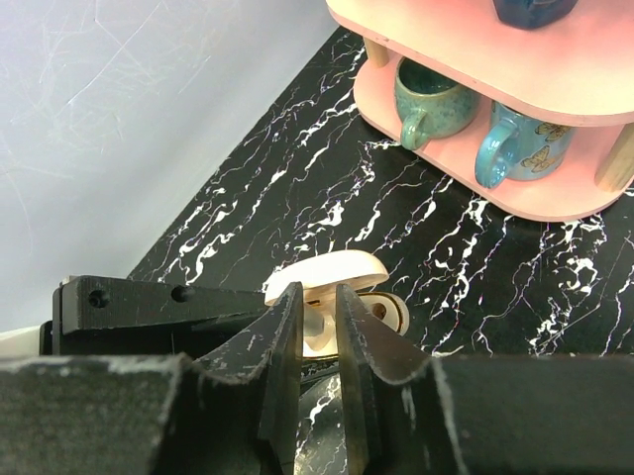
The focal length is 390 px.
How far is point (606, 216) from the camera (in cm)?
43.7
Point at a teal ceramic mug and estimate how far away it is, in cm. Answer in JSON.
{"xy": [437, 106], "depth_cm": 44.4}
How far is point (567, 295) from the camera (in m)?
0.42
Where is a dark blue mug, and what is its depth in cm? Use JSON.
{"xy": [520, 14], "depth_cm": 32.1}
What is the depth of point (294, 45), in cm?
69.3
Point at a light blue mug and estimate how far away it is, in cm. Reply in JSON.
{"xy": [522, 148], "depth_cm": 39.6}
